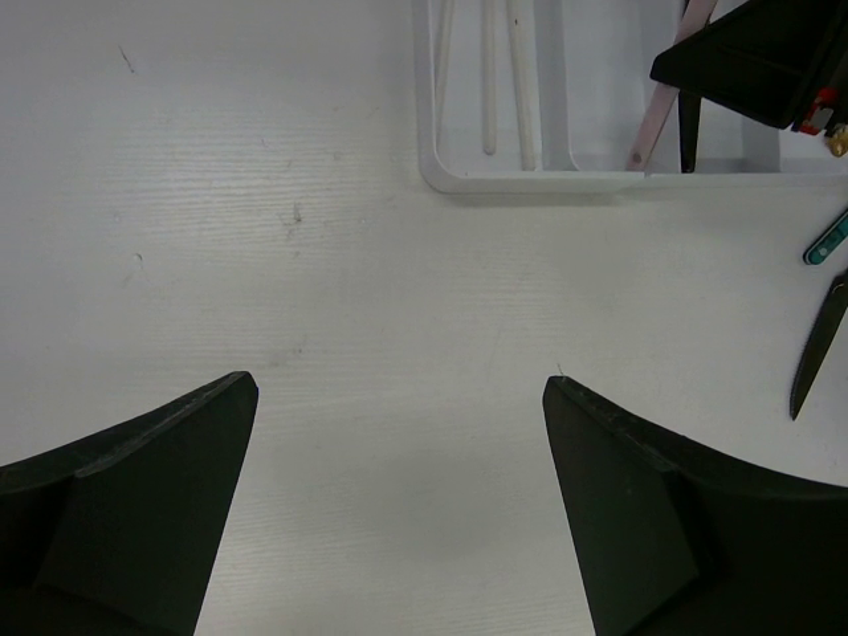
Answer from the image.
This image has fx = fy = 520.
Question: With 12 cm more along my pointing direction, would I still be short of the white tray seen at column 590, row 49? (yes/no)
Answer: yes

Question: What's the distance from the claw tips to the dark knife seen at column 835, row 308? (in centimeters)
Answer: 41.3 cm

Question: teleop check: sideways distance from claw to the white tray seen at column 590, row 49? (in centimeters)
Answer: right: 12.1 cm

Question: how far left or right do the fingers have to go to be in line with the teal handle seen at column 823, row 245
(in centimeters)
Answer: right: 31.3 cm

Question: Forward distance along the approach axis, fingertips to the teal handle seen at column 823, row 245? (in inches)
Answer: 8.5 in

